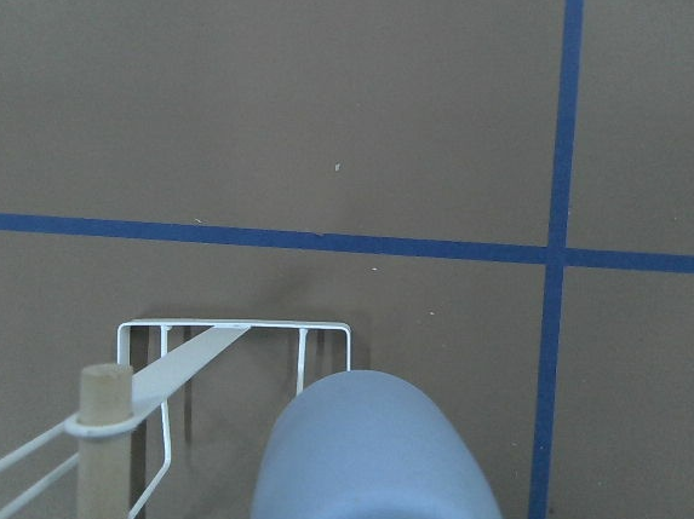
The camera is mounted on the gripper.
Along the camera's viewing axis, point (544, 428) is 0.321 m out.
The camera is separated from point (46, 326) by 0.331 m.
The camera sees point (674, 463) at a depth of 0.319 m.
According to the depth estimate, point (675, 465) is 0.319 m from the camera.
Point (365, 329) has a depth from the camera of 0.323 m.
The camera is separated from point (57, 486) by 0.333 m.
